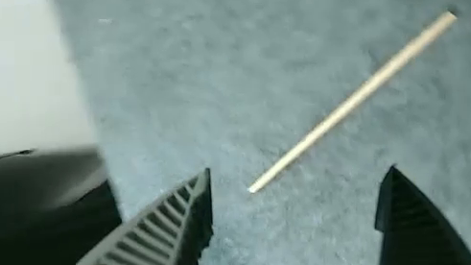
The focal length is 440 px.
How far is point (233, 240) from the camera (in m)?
0.408
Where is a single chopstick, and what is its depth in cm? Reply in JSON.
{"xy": [356, 100], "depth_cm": 32.8}
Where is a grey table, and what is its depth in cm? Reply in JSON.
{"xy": [270, 7], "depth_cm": 36.5}
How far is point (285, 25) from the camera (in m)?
0.358
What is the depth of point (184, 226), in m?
0.100
